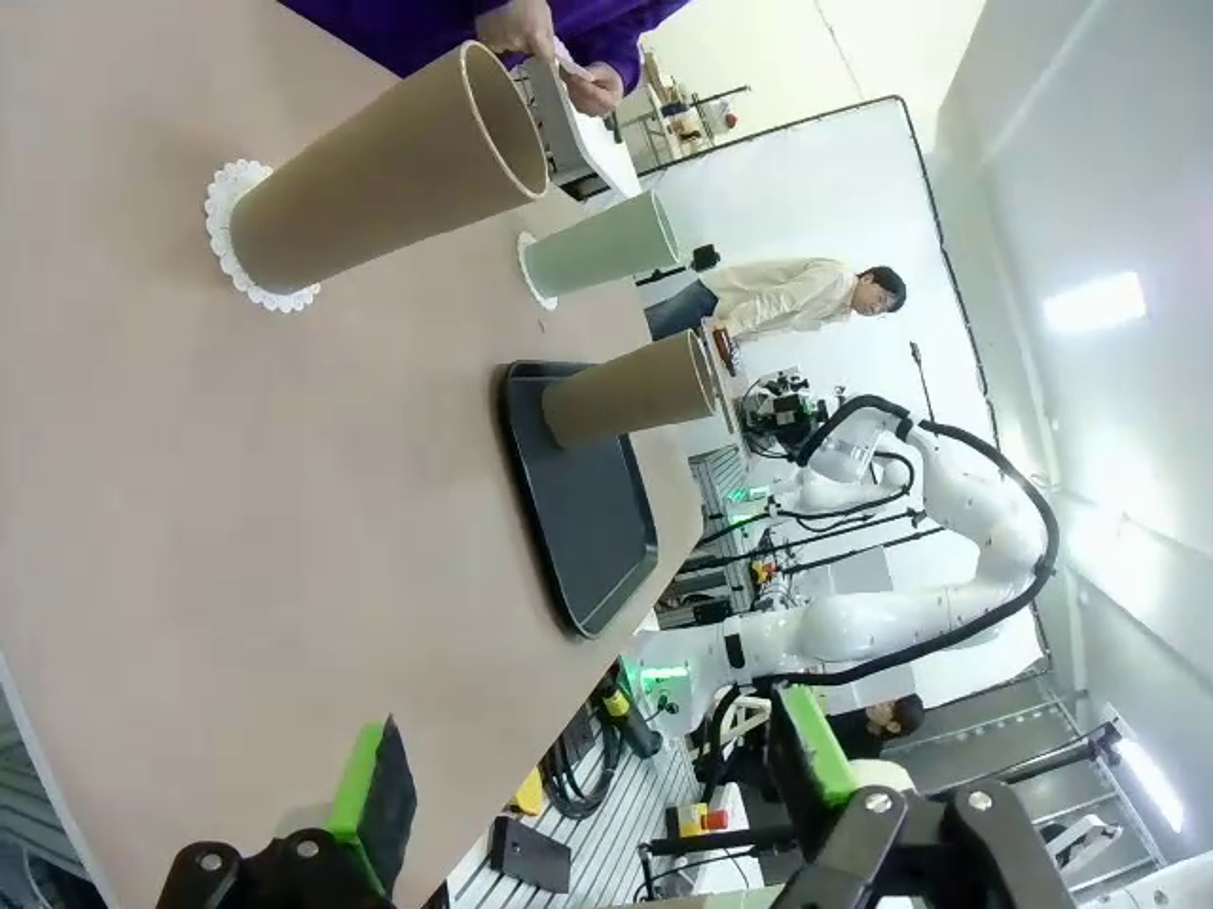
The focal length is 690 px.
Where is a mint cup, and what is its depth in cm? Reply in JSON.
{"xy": [607, 245], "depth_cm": 70.1}
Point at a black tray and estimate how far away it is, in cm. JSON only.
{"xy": [590, 514], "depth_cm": 72.4}
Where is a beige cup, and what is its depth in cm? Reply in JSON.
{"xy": [380, 173], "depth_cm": 27.7}
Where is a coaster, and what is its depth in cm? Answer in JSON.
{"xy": [224, 201], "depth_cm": 30.9}
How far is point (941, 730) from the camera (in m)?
3.55
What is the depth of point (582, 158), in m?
1.32
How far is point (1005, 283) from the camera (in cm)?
379.8
